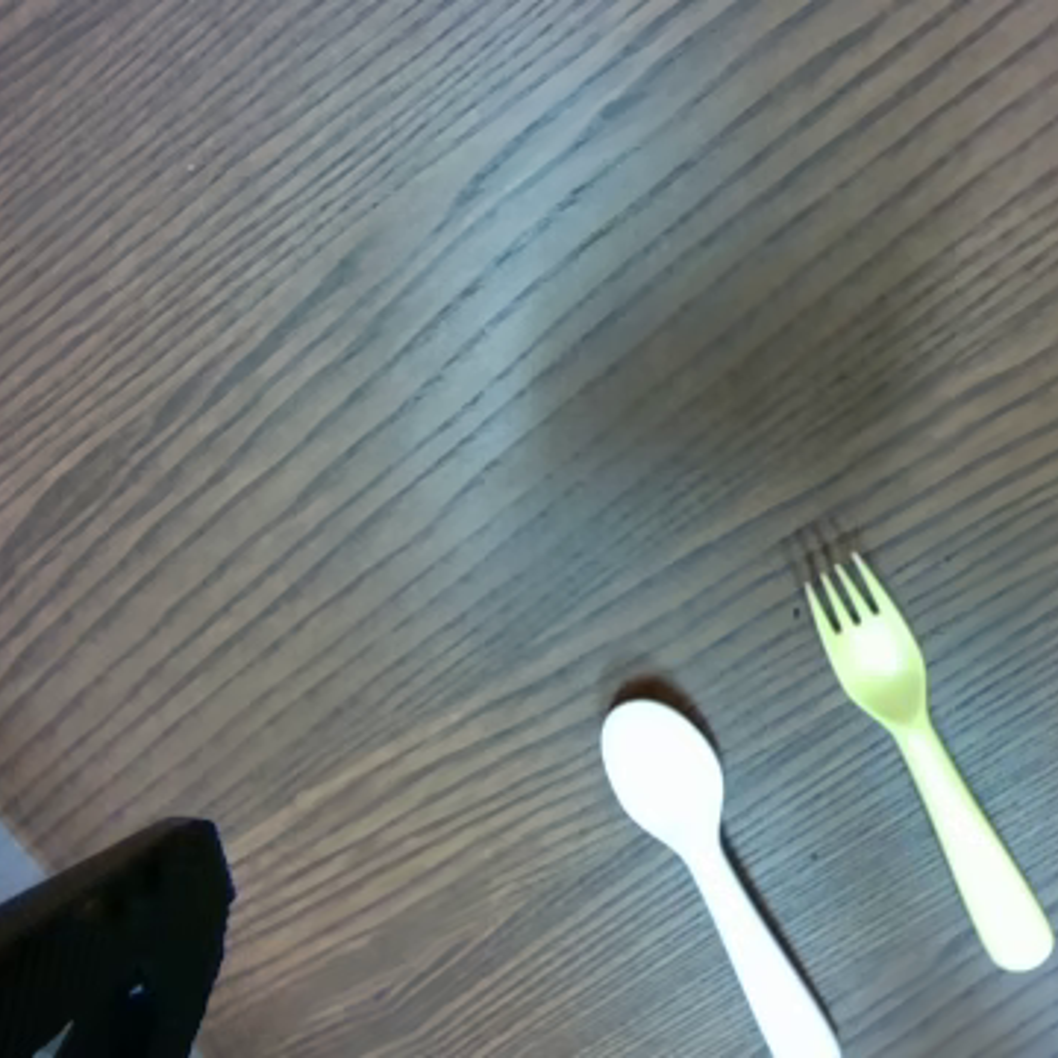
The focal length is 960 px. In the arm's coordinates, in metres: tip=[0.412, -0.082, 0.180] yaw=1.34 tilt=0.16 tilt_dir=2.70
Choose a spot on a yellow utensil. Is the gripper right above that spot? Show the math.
Yellow utensil: pixel (865, 633)
Where the gripper would land: (646, 473)
Gap right in the image ≈ 0.064 m
Gap up in the image ≈ -0.047 m
Image right, in the arm's axes = (cos(yaw), sin(yaw)) = (cos(1.34), sin(1.34)) = (0.229, 0.973)
Image up, in the arm's axes = (-sin(yaw), cos(yaw)) = (-0.973, 0.229)
Move = gap right × image right + gap up × image up = 0.064 × (0.229, 0.973) + (-0.047) × (-0.973, 0.229) = (0.060, 0.052) m
Target = tip + move = (0.412, -0.082) + (0.060, 0.052) = (0.472, -0.030) m
Length of the move = √(0.060² + 0.052²) = 0.079 m
Lined up (within 0.02 m)? 0.079 ≥ 0.02, so no
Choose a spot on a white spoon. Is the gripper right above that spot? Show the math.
White spoon: pixel (656, 750)
Where the gripper would land: (646, 473)
Gap right in the image ≈ 0.004 m
Gap up in the image ≈ -0.085 m
Image right, in the arm's axes = (cos(yaw), sin(yaw)) = (cos(1.34), sin(1.34)) = (0.229, 0.973)
Image up, in the arm's axes = (-sin(yaw), cos(yaw)) = (-0.973, 0.229)
Move = gap right × image right + gap up × image up = 0.004 × (0.229, 0.973) + (-0.085) × (-0.973, 0.229) = (0.084, -0.016) m
Target = tip + move = (0.412, -0.082) + (0.084, -0.016) = (0.496, -0.098) m
Length of the move = √(0.084² + (-0.016)²) = 0.086 m
Lined up (within 0.02 m)? 0.086 ≥ 0.02, so no
